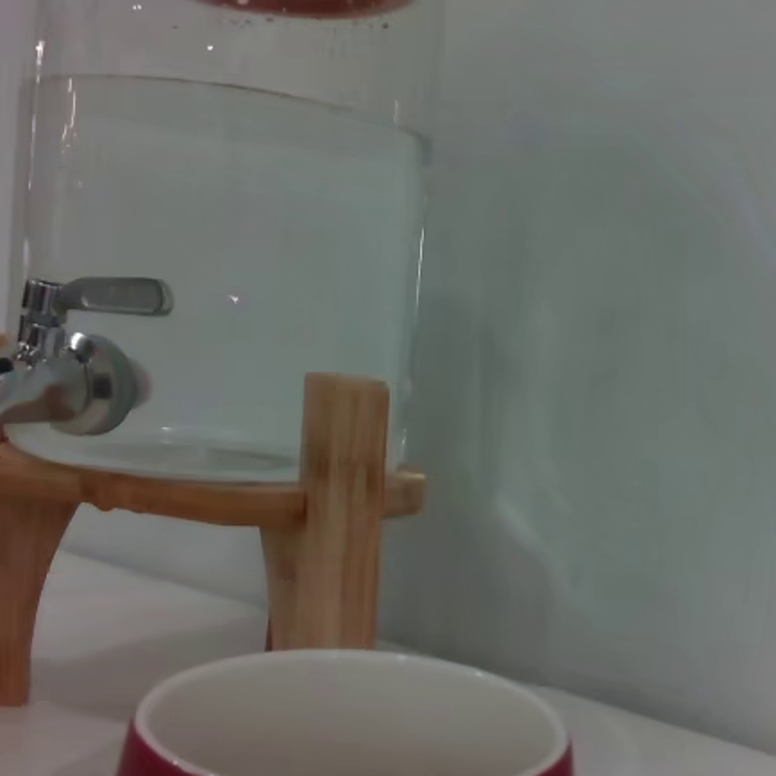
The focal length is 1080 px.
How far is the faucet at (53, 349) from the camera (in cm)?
34.3
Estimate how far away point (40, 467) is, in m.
0.377
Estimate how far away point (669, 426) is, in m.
0.476
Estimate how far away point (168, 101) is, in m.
0.355
